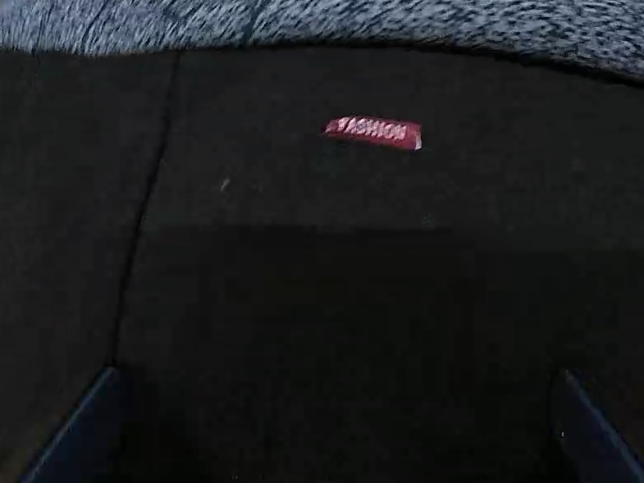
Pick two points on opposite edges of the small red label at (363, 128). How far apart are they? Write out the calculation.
Actual span ≈ 2.5 cm
Edges: (328, 122), (421, 138)
Apparent span = sqrt((421 - 328)^2 + (138 - 122)^2) = 94 px
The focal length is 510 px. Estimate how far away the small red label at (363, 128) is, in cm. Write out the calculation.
Depth = focal length * actual span / apparent span = 510 * 2.5 / 94 = 13.6 cm
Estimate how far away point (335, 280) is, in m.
0.126
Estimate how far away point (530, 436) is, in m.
0.107
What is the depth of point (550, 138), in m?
0.129
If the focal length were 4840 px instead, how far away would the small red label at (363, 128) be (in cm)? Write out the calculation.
Depth = focal length * actual span / apparent span = 4840 * 2.5 / 94 = 128.7 cm
